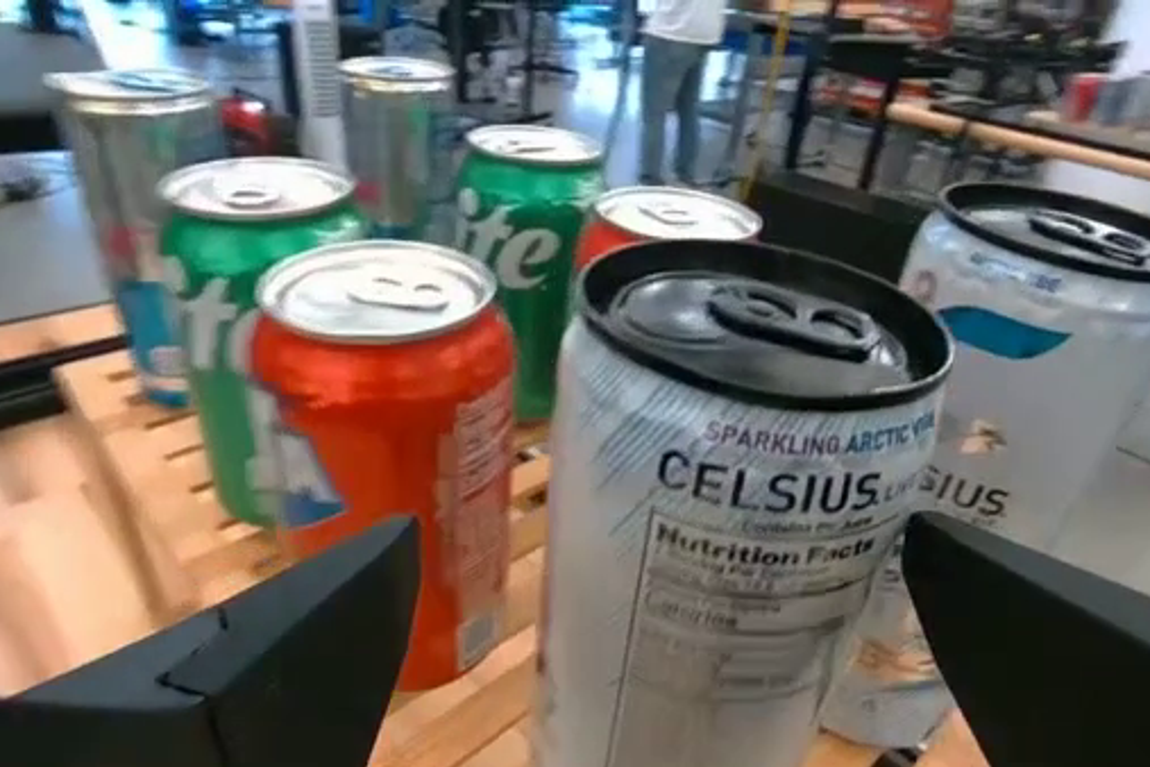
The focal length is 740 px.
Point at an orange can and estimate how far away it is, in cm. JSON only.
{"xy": [640, 214], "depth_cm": 25.0}
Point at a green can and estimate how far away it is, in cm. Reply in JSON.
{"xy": [529, 182], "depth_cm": 28.8}
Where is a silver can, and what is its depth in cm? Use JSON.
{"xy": [398, 87], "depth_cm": 34.2}
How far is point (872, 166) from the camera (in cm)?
328.0
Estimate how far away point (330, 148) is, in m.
3.583
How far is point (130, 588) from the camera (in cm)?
45.6
